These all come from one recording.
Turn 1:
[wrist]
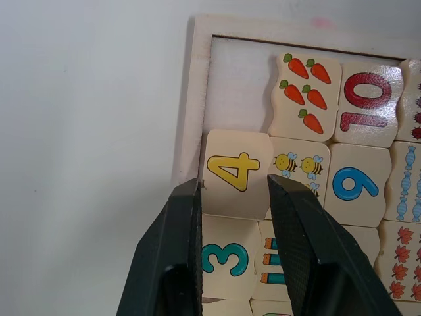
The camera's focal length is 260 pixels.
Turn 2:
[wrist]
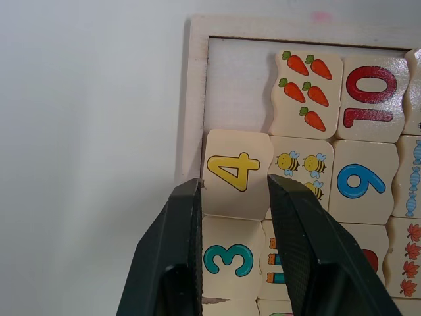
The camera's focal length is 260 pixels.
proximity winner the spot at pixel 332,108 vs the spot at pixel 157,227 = The spot at pixel 157,227
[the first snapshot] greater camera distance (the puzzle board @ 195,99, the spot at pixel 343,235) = The puzzle board @ 195,99
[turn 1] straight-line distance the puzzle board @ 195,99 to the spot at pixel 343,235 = 7.6 centimetres
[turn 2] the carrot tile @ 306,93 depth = 10.8 centimetres
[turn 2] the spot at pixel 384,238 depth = 11.2 centimetres
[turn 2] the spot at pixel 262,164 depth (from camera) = 10.5 centimetres
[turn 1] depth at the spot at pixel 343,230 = 6.5 centimetres
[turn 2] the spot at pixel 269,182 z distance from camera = 10.1 centimetres
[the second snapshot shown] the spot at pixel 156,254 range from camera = 6.2 centimetres
